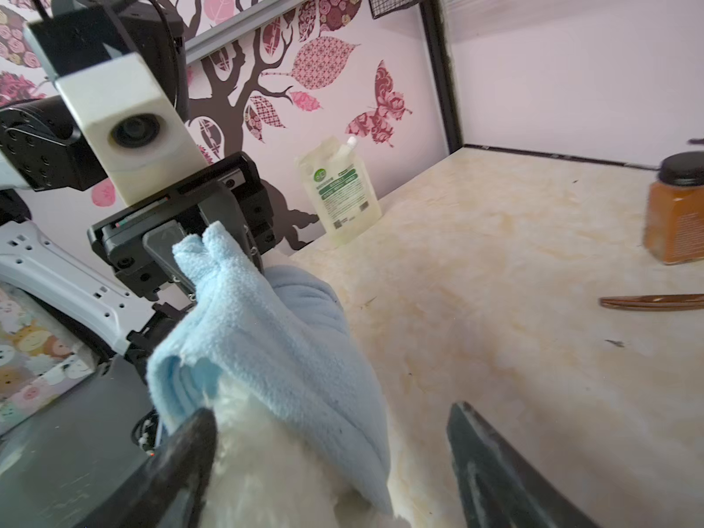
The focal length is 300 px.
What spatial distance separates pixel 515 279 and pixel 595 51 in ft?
1.28

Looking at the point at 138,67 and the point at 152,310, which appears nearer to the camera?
the point at 138,67

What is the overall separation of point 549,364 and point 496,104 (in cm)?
59.2

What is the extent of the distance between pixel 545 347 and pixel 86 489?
2.086 feet

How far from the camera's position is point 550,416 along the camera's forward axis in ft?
0.96

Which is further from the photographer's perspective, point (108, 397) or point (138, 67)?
point (108, 397)

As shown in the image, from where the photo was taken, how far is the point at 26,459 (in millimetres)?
509

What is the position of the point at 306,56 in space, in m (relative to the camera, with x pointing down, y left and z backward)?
(-0.431, 0.103, -0.631)

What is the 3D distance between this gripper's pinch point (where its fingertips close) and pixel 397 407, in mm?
278

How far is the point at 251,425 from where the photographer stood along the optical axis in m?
0.10

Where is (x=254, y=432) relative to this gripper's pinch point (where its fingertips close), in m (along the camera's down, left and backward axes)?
(0.004, 0.023, 0.001)

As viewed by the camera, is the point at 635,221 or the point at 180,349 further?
the point at 635,221

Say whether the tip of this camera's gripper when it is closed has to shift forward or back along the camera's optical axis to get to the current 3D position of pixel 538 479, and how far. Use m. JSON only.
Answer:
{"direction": "back", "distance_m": 0.028}

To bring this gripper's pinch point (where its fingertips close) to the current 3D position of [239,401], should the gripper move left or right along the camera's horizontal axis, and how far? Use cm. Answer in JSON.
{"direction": "left", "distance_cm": 3.0}

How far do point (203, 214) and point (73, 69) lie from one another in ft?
0.25

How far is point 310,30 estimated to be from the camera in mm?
614

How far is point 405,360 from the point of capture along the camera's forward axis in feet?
1.28

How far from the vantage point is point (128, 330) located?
14.25 inches

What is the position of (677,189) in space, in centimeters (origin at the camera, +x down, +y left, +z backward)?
(-7.0, -32.0, -31.6)

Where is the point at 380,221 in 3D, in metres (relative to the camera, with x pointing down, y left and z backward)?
(-0.092, -0.062, -0.674)

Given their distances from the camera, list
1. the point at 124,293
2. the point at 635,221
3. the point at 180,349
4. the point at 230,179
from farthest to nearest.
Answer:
the point at 635,221
the point at 124,293
the point at 230,179
the point at 180,349

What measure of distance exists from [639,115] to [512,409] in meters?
0.50

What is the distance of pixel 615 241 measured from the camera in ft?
1.34

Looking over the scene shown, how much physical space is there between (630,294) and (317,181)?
48.2 centimetres

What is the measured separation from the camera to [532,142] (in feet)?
2.18

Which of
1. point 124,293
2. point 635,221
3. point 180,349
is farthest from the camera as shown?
point 635,221

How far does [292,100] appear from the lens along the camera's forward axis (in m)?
0.65
